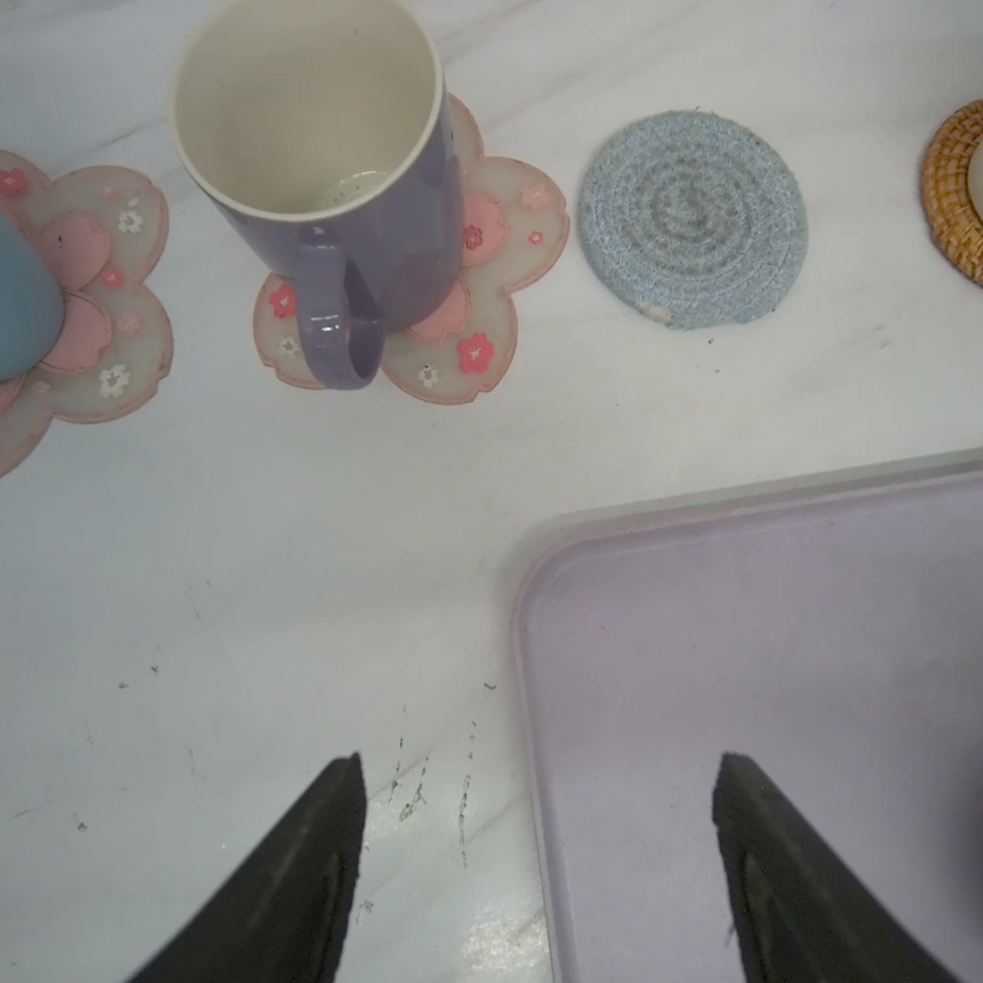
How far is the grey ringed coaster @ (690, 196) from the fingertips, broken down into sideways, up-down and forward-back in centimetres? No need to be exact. 7 centimeters right; 8 centimeters up; 23 centimeters forward
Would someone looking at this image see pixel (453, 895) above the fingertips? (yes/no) no
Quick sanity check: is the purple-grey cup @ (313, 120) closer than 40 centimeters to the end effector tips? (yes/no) yes
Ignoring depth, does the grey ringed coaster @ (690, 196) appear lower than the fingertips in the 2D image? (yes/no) no
